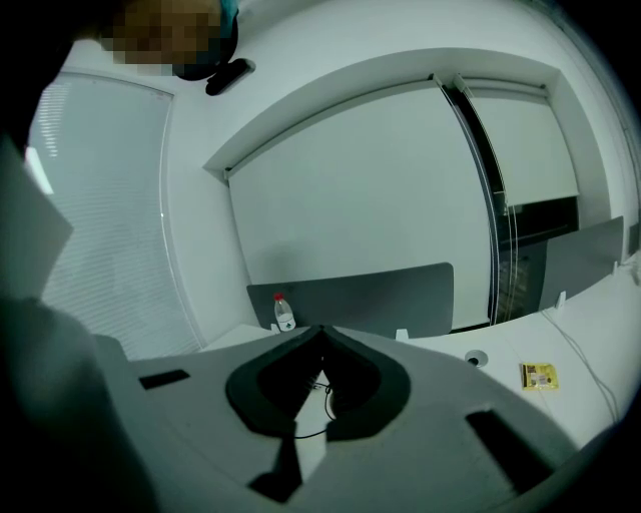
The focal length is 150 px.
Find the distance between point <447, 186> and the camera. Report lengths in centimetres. 43.5cm
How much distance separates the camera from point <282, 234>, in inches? 29.3in
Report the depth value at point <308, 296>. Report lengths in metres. 0.525m
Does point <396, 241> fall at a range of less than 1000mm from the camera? yep
